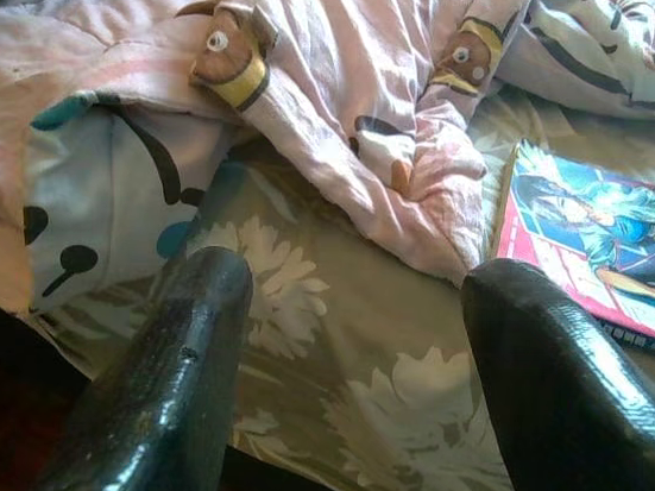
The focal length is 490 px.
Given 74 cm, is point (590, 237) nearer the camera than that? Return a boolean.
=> True
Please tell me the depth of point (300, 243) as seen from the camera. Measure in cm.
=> 30 cm
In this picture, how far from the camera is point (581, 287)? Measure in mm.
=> 286 mm
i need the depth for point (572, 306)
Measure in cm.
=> 7 cm
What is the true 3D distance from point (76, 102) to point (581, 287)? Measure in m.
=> 0.30 m
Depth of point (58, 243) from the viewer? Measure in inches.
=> 10 in
